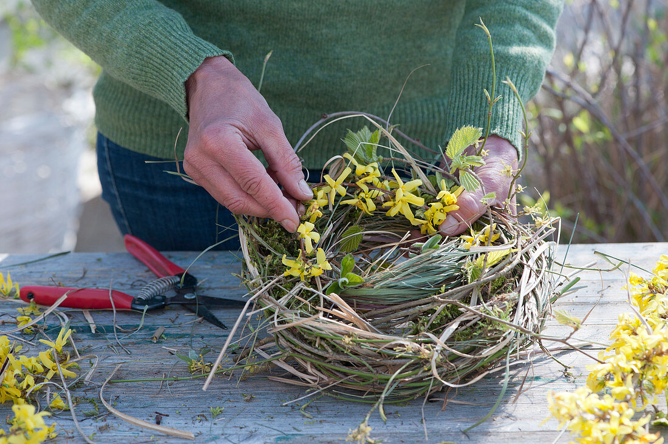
The breadth of the bird nest wreath at x=398, y=274 is about 23.2 centimeters.
In reality, the pruning shears at x=145, y=294 is 6.6 centimeters wide.
Of the pruning shears at x=145, y=294 and the shear spring at x=158, y=287, the bigger one in real life is the pruning shears.
For the shear spring at x=158, y=287, the width is 1.4 centimeters.
Relative to the camera, the pruning shears at x=145, y=294 sits at a depth of 64.2 centimeters.
Looking at the bird nest wreath at x=398, y=274 and the shear spring at x=158, y=287, what sits nearer the lens is the bird nest wreath.
